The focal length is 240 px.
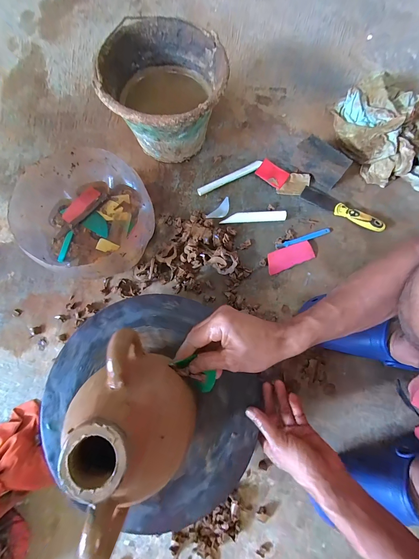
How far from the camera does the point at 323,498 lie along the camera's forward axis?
299 millimetres

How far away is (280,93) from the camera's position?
646 millimetres

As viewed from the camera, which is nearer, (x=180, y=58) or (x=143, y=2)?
(x=180, y=58)

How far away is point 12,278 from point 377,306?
679 millimetres

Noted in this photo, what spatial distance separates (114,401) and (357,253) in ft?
1.80

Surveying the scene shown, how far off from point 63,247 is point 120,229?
0.12 meters

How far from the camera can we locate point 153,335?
1.356 feet

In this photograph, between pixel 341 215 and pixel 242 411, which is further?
pixel 341 215

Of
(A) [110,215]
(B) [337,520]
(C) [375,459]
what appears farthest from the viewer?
(A) [110,215]

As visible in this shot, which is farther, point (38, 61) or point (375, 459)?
point (38, 61)

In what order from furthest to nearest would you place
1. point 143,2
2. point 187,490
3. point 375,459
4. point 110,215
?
point 143,2 > point 110,215 > point 375,459 > point 187,490

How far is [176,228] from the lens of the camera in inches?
21.47

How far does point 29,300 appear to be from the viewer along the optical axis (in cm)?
51.5

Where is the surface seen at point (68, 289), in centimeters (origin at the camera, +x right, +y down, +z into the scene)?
(-30.1, 2.1, 52.2)

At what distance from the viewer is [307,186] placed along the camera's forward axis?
577 mm

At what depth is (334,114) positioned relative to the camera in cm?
59.9

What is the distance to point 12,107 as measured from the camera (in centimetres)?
64.8

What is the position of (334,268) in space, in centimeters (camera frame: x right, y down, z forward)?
(27.7, -2.4, 53.7)

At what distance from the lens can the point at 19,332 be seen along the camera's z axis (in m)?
0.50

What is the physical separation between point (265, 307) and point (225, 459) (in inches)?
10.79

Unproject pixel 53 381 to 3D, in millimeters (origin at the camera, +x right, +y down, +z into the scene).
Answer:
(-257, 168, 399)

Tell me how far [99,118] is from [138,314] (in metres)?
0.56

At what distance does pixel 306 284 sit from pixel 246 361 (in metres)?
0.30
